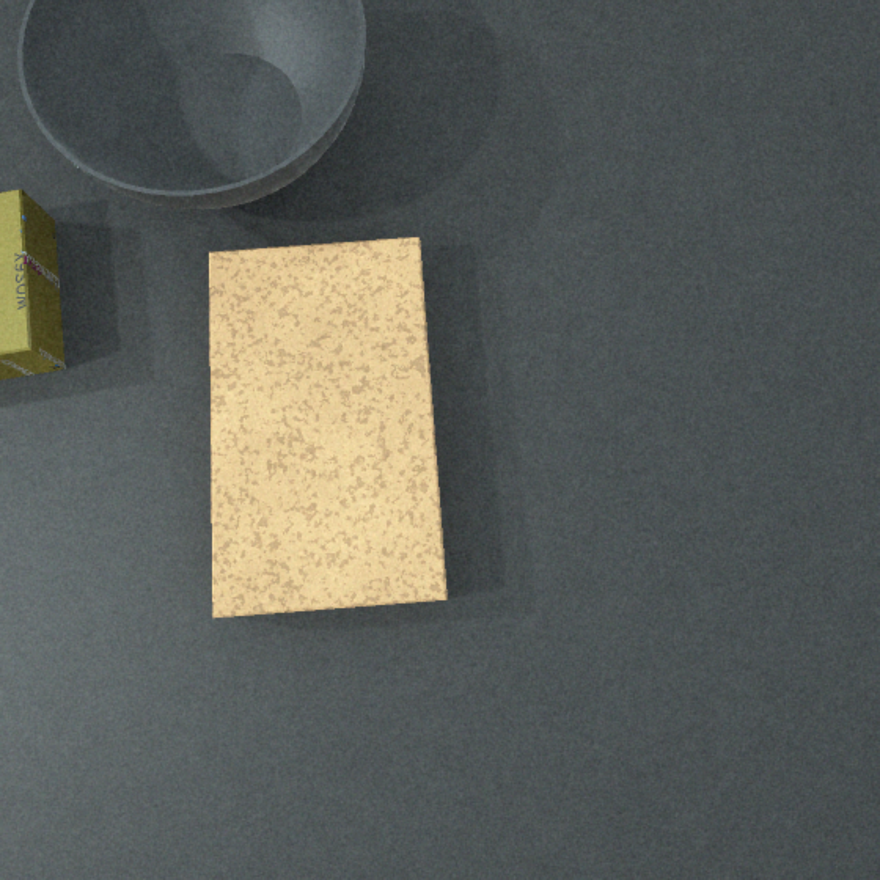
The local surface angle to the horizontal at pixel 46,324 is 90 degrees.
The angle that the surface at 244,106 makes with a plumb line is 90 degrees.
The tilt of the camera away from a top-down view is 12 degrees.
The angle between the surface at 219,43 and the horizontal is 39 degrees.
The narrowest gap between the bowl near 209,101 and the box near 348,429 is 1.5 cm.
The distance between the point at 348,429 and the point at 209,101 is 15.6 cm.
